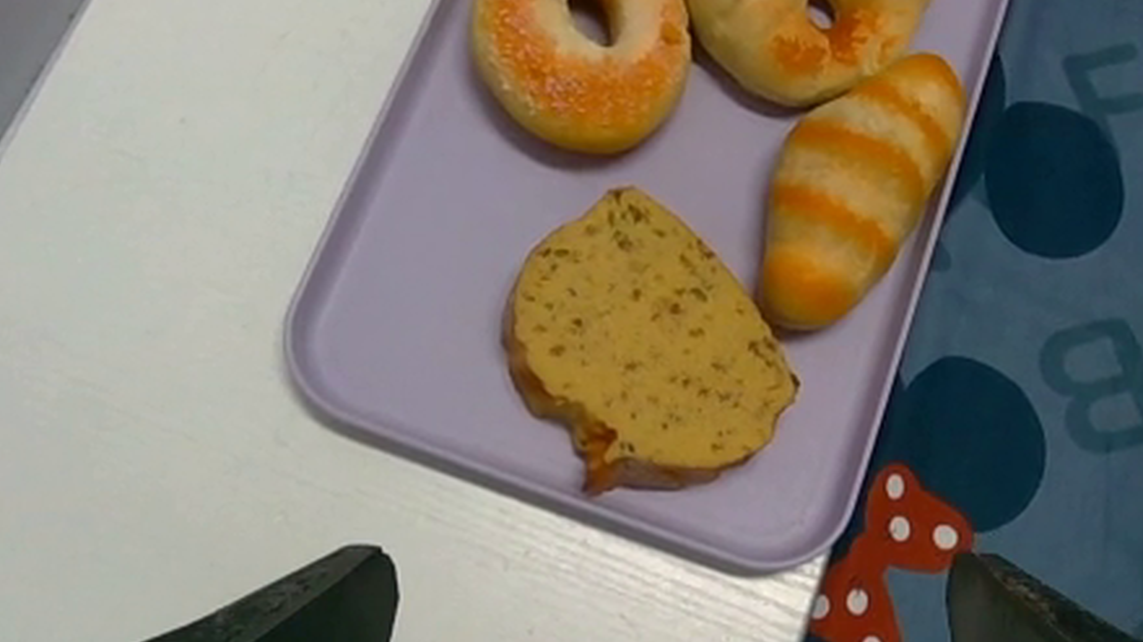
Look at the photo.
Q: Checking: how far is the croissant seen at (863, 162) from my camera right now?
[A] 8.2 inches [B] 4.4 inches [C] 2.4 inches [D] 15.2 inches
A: [D] 15.2 inches
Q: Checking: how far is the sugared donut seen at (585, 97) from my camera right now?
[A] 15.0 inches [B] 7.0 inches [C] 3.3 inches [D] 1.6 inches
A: [A] 15.0 inches
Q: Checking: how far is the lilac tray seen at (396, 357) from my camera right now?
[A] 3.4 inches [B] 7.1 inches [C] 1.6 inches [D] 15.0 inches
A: [D] 15.0 inches
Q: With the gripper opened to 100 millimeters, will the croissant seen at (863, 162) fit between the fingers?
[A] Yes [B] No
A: [A] Yes
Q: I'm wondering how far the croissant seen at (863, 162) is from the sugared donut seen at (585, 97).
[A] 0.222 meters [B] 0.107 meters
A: [B] 0.107 meters
